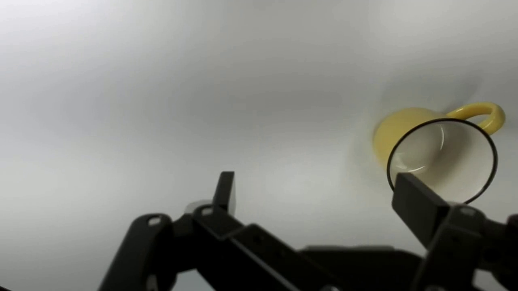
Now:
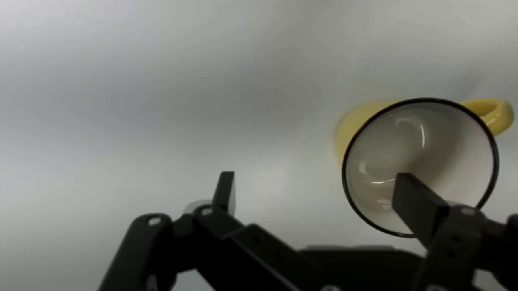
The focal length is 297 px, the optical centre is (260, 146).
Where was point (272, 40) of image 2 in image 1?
[313, 79]
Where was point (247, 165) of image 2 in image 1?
[305, 173]
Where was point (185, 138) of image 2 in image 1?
[256, 160]
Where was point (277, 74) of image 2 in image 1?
[320, 103]
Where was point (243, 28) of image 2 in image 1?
[290, 74]
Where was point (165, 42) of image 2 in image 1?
[232, 94]
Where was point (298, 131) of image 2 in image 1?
[342, 143]
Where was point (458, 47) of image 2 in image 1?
[459, 61]
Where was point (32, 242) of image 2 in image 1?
hidden
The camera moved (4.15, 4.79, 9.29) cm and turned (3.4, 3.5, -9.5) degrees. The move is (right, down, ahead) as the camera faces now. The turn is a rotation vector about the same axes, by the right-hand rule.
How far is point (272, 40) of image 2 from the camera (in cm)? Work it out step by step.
Same point in image 1: (313, 79)
Lens distortion: small
Corrected for the turn = (313, 79) rotated by (-3.4, -3.5, 9.5) degrees = (303, 106)
Shift in y = 106 - 40 = 66 px
Pixels from centre = 106 - 146 = -40 px
Depth = (focal length * move down - pixels from centre * move ahead) / shift = (297 * 4.79 - (-40) * 9.29) / 66 = (1422.63 - (-371.6)) / 66 = 1794.23 / 66 = 27.2 cm
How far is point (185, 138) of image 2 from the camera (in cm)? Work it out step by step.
Same point in image 1: (256, 160)
Lens distortion: small
Corrected for the turn = (256, 160) rotated by (-3.4, -3.5, 9.5) degrees = (234, 175)
Shift in x = 234 - 185 = 49 px
Pixels from centre = 234 - 260 = -26 px
Depth = (focal length * move right - pixels from centre * move ahead) / shift = (297 * 4.15 - (-26) * 9.29) / 49 = (1232.55 - (-241.54)) / 49 = 1474.09 / 49 = 30.1 cm
